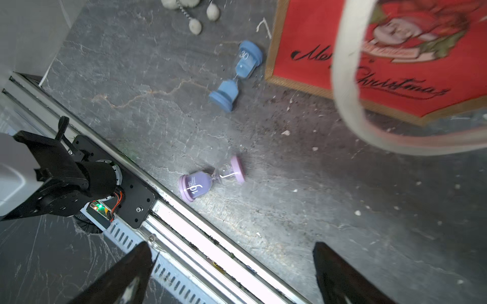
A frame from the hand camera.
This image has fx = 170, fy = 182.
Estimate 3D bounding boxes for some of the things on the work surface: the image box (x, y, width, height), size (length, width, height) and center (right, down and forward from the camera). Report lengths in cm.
- white pom-pom: [189, 18, 13, 17]; [1.9, 1.7, 1.9]; [-8.5, -20.8, 30.5] cm

